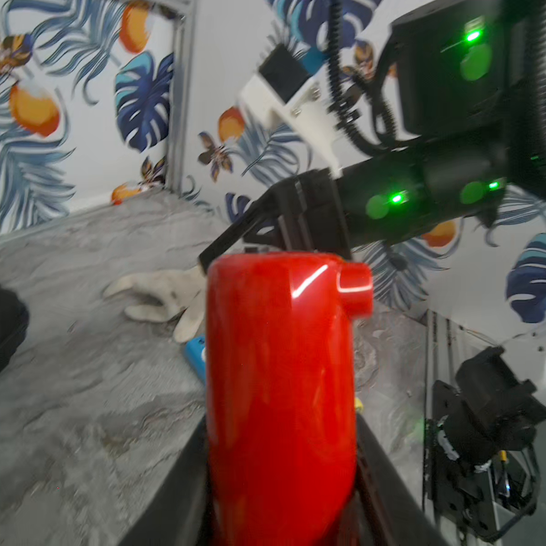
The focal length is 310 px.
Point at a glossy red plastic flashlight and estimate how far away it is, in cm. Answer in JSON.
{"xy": [284, 300], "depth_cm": 6.2}
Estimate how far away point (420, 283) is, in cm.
67.8
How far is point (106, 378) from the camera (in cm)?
37.0
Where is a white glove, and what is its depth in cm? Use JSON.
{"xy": [175, 287], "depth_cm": 48.8}
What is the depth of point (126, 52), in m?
0.616
